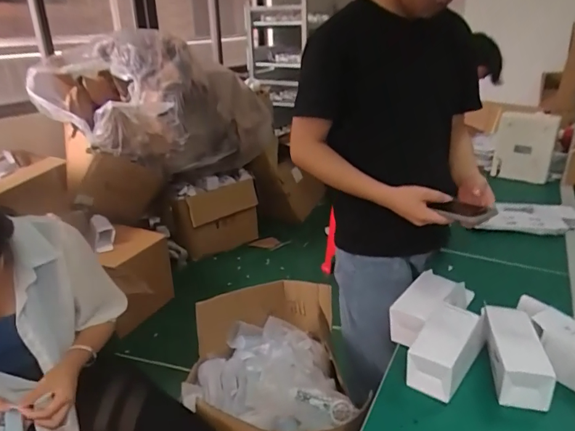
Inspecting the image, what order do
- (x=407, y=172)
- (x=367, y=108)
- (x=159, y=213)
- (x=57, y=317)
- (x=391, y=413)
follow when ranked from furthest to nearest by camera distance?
(x=159, y=213)
(x=407, y=172)
(x=367, y=108)
(x=57, y=317)
(x=391, y=413)

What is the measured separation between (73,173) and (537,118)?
212.0cm

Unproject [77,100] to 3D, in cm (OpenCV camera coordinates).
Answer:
(-82.5, -45.5, 173.6)

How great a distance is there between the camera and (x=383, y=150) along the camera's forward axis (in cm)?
113.0

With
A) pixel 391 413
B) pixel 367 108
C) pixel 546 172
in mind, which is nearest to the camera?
pixel 391 413

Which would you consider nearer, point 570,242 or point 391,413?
point 391,413

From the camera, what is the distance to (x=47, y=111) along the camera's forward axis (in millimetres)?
1771

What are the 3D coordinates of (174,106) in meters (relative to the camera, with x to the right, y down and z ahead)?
(-0.519, -0.498, 2.016)

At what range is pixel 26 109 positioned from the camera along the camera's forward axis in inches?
83.71

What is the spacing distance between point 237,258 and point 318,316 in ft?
4.568

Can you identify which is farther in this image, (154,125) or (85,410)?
(154,125)

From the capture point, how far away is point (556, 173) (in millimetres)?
1749

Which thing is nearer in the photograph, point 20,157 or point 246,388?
point 246,388

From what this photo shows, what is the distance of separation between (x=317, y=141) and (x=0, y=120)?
6.190 feet

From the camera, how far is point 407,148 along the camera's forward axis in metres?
1.161

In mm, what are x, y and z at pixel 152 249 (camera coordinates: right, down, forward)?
(-660, 164, 2153)

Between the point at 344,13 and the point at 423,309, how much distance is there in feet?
2.434

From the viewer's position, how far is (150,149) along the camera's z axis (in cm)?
201.0

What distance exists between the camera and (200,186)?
8.497ft

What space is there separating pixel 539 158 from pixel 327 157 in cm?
100.3

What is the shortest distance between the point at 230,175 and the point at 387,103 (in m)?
1.697

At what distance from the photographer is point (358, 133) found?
3.604 ft

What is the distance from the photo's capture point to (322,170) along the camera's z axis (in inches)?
44.76
